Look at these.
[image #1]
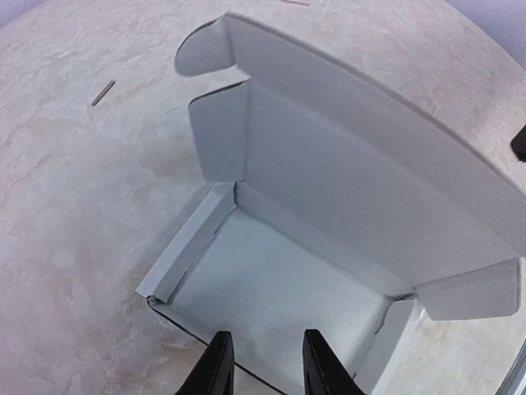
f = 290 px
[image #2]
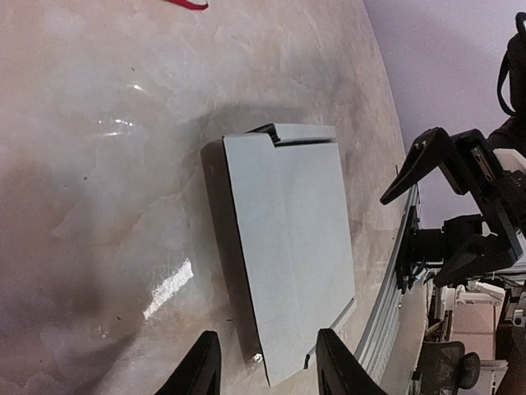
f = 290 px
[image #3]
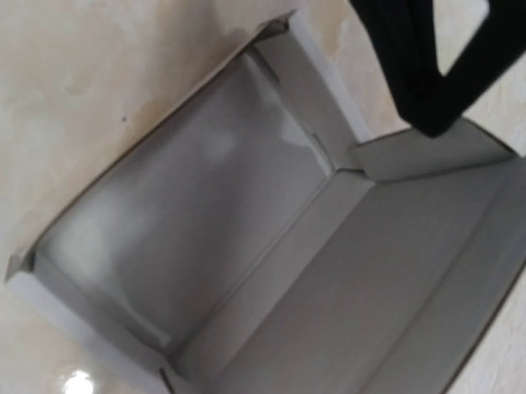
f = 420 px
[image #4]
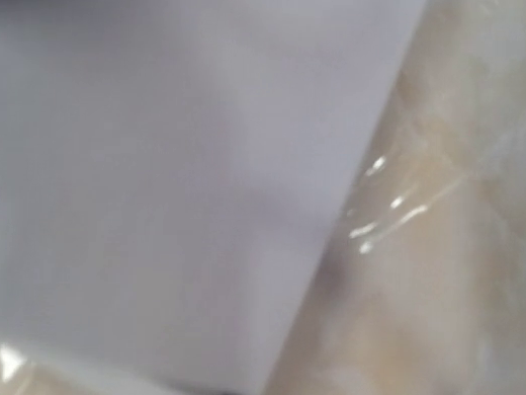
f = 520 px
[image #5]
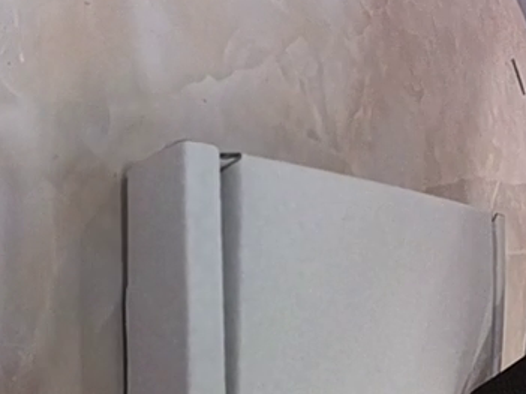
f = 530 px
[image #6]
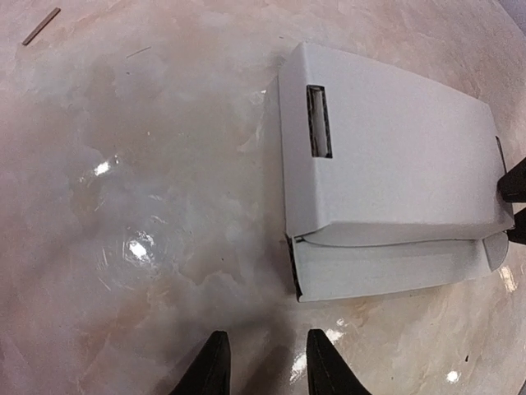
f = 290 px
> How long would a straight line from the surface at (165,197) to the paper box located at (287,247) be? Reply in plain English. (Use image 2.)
approx 0.062m
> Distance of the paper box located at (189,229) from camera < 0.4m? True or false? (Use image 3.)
True
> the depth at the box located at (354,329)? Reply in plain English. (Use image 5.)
Around 0.108m.
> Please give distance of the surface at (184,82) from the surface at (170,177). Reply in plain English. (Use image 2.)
roughly 0.046m
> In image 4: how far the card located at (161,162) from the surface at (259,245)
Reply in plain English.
Estimated: 0.029m.
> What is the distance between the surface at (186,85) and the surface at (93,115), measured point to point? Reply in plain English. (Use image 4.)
It's about 0.023m.
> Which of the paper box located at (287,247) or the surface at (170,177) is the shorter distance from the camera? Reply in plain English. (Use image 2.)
Going with the surface at (170,177).
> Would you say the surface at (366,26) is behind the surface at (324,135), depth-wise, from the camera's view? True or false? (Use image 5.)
True
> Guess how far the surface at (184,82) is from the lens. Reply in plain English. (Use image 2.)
Close to 0.125m.
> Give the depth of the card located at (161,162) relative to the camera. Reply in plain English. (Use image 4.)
Roughly 0.116m.
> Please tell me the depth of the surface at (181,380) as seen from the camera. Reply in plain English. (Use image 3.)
0.147m or so.
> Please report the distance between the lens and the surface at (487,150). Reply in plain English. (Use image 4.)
Depth: 0.125m.
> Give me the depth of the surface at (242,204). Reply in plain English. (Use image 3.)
Its depth is about 0.179m.
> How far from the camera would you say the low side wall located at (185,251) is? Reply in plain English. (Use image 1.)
Estimated at 0.145m.
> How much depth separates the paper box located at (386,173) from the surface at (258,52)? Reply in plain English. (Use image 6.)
Approximately 0.032m.
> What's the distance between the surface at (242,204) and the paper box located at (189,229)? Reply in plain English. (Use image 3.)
Straight line: 0.026m.
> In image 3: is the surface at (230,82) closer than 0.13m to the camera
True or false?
False
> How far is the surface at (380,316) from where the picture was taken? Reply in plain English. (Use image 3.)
Depth: 0.102m.
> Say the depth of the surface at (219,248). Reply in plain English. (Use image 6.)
Close to 0.106m.
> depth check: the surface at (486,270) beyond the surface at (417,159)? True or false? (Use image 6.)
True
